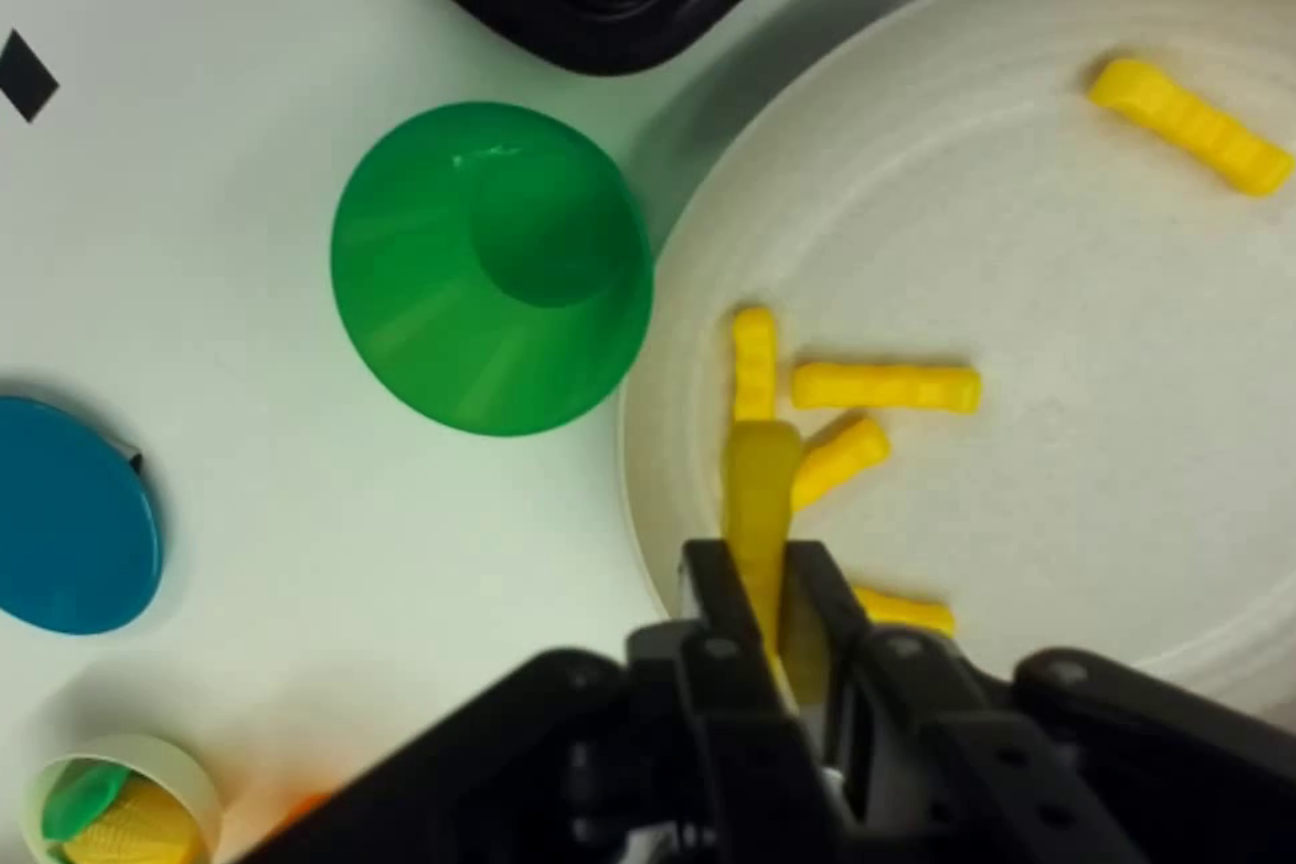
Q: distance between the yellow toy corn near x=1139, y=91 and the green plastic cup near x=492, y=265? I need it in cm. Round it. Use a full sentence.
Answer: The yellow toy corn near x=1139, y=91 and the green plastic cup near x=492, y=265 are 18 centimeters apart.
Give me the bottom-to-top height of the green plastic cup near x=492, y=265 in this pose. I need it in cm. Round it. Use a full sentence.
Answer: The green plastic cup near x=492, y=265 stands 7 centimeters high.
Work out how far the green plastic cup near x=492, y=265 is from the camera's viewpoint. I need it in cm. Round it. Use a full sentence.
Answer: The camera depth at the green plastic cup near x=492, y=265 is 30 centimeters.
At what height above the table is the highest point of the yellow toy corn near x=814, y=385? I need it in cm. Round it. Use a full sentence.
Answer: Measured up from the table, the highest point of the yellow toy corn near x=814, y=385 is at 2 centimeters.
